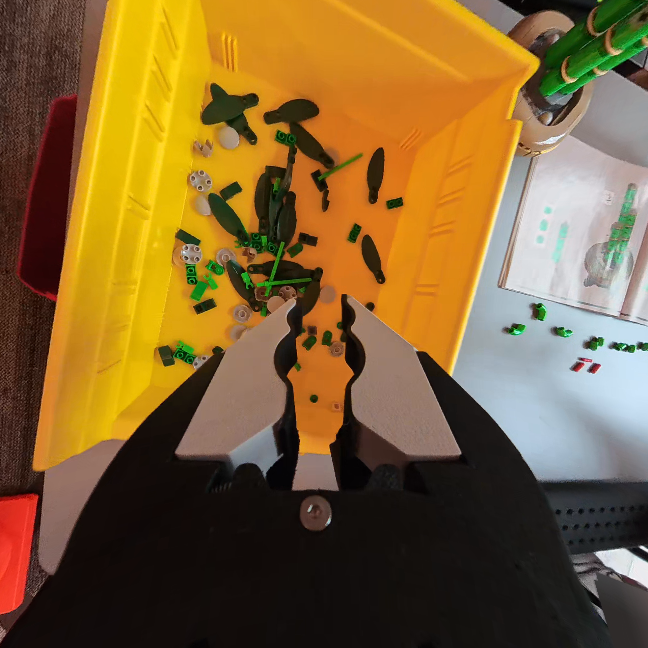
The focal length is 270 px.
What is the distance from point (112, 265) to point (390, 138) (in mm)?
244

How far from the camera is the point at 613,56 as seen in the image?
193 mm

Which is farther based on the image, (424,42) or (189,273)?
(189,273)

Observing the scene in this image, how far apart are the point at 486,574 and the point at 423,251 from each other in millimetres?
212

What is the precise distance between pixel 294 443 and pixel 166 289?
0.529ft

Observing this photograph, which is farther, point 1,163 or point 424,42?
point 1,163

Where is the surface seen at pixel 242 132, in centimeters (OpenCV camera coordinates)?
(-6.4, -15.0, 21.3)

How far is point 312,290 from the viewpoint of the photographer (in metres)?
0.243

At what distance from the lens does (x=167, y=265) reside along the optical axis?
0.683 feet

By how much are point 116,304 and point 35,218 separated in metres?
0.629

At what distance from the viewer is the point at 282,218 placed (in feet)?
0.747

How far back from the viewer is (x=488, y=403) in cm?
32.6

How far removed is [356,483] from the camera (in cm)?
23.4

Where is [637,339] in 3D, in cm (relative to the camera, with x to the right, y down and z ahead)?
(43.6, 2.1, 37.9)

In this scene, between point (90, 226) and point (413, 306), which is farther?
point (413, 306)

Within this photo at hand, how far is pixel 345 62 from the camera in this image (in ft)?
0.617

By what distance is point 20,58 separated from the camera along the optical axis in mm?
694

